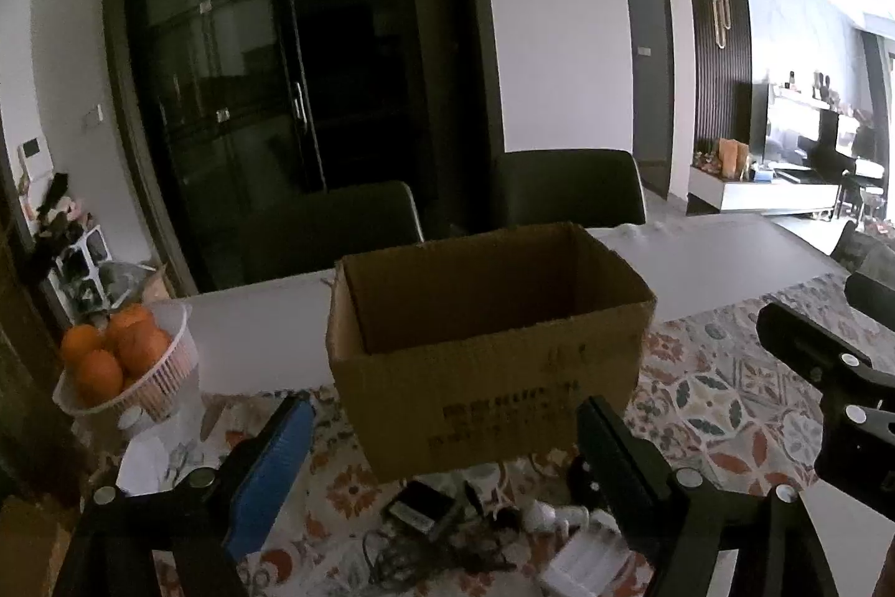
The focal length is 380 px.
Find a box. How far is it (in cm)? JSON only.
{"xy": [467, 351], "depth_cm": 23.3}
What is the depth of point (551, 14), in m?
1.112
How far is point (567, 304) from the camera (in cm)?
40.7
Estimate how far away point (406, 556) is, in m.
0.249
